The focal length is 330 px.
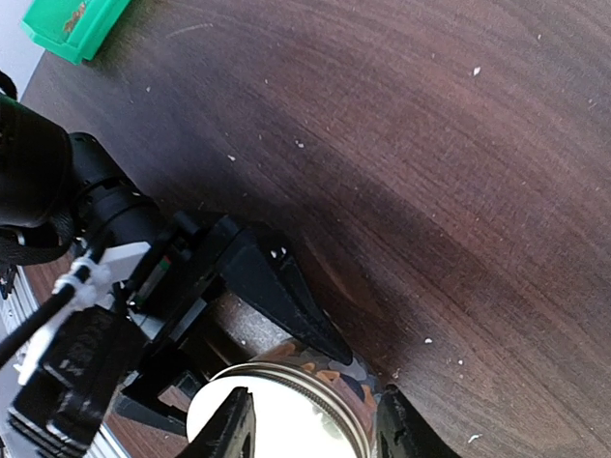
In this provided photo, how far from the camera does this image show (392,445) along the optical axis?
75mm

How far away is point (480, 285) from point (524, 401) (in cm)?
7.3

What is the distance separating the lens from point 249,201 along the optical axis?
19.8cm

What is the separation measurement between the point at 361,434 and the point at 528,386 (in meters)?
0.10

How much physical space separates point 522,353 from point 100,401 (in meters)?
0.18

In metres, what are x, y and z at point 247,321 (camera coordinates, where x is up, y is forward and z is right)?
(-0.056, 0.194, -0.035)

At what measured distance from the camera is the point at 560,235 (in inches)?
5.29

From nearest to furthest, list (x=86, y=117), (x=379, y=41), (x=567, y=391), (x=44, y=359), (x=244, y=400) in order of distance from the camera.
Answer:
1. (x=44, y=359)
2. (x=244, y=400)
3. (x=567, y=391)
4. (x=379, y=41)
5. (x=86, y=117)

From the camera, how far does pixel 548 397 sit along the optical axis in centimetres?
12.8

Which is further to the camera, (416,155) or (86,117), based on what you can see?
(86,117)

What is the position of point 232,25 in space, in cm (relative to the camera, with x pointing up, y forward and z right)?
(15.8, 21.7, -5.7)

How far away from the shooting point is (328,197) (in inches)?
7.11

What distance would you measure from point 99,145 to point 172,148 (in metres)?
0.06

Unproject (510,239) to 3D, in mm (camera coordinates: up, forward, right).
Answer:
(-5, 145, 104)

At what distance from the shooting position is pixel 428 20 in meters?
0.17

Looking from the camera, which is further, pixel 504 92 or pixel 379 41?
pixel 379 41

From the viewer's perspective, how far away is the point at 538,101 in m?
0.14

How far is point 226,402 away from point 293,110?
0.17 m

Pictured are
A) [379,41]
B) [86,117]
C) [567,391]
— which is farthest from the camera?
[86,117]

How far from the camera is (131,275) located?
0.13m

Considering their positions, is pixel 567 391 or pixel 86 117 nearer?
pixel 567 391

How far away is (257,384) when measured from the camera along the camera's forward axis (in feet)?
0.38

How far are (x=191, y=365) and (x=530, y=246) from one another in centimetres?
21.2
